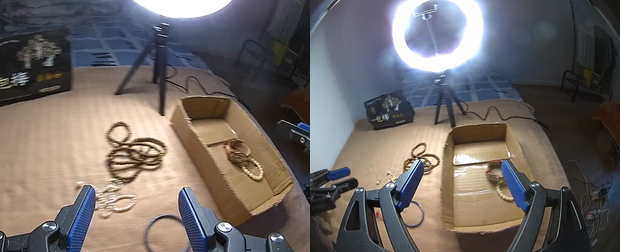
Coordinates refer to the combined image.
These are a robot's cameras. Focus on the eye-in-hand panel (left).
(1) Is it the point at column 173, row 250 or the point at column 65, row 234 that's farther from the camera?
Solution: point at column 173, row 250
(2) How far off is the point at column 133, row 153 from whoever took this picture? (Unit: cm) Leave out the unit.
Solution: 32.5
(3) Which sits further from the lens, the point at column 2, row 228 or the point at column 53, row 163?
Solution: point at column 53, row 163
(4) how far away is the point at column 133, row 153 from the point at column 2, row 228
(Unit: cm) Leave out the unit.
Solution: 25.3
